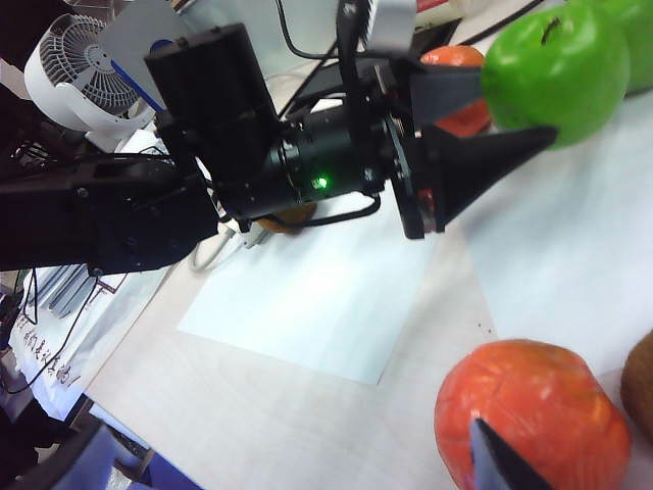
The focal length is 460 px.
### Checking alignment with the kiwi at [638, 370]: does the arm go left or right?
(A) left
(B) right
(B)

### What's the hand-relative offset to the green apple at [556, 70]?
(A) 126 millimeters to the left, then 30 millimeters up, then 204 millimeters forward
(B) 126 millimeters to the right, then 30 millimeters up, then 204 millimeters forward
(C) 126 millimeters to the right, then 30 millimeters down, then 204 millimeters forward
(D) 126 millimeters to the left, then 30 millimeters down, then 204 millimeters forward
(B)

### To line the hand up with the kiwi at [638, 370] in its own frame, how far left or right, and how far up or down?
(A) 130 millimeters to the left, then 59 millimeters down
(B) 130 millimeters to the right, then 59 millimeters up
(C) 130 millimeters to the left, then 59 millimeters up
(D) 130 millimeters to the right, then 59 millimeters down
(D)

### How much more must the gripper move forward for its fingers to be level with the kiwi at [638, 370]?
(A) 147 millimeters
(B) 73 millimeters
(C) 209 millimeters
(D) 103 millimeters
(B)

